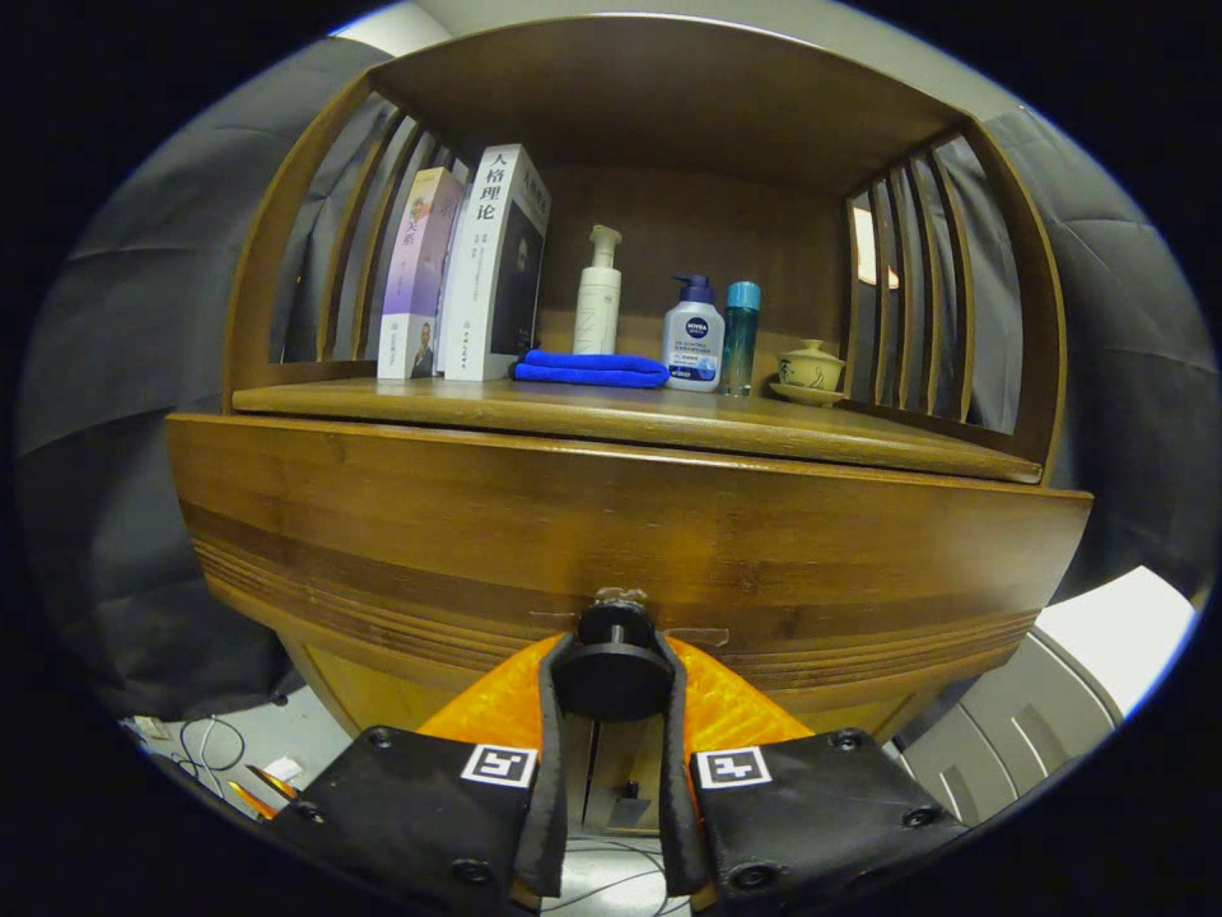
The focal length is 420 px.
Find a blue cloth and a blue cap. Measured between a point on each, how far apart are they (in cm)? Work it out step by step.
Blue cloth: pixel (618, 371), depth ≈ 34.9 cm
Blue cap: pixel (742, 291), depth ≈ 37.4 cm
Difference in the image plane ≈ 16.8 cm
Depth difference = 37.4 − 34.9 = 2.5 cm
Straight-line distance = √(difference in the image plane² + depth difference²) = √(16.8² + 2.5²) = 17.0 cm
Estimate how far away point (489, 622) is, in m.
0.150
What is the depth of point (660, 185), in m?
0.423
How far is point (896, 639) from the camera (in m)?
0.153
